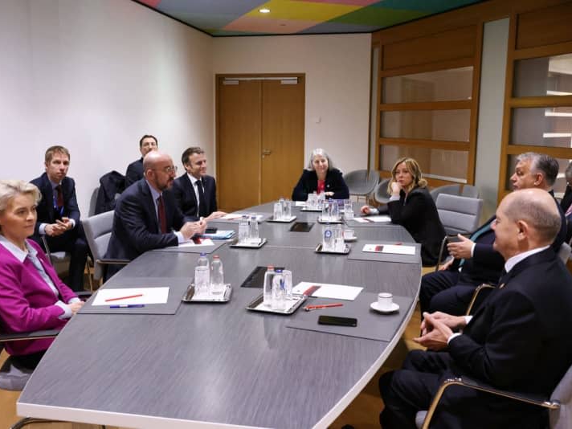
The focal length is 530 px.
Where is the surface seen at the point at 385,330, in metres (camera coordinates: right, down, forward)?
(0.38, 0.45, 2.05)

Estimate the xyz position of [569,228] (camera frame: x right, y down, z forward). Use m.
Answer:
(2.46, 0.12, 4.65)

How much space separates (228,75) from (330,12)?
280 centimetres

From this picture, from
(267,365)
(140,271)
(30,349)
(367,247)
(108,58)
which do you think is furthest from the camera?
(108,58)

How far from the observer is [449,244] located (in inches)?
136

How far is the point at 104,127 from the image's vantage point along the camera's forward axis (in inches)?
248

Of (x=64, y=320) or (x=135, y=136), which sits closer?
(x=64, y=320)

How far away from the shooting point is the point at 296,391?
5.19 ft

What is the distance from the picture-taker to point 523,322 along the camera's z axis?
175 cm

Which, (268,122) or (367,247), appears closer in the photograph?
(367,247)

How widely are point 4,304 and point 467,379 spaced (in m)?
1.90

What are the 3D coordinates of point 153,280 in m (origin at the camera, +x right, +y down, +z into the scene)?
(-0.67, 0.33, 2.68)

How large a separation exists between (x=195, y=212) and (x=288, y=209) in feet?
3.44

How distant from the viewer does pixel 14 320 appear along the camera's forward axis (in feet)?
7.45

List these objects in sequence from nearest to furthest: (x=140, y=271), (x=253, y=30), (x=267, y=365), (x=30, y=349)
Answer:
1. (x=267, y=365)
2. (x=30, y=349)
3. (x=140, y=271)
4. (x=253, y=30)

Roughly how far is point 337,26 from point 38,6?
15.2 feet

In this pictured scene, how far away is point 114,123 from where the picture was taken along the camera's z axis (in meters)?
6.48

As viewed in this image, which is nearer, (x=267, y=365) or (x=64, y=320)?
(x=267, y=365)

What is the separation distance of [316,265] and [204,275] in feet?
2.66

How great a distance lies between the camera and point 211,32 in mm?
9051

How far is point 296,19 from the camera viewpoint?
781cm

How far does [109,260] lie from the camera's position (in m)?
3.53

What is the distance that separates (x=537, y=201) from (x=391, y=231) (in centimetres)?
214
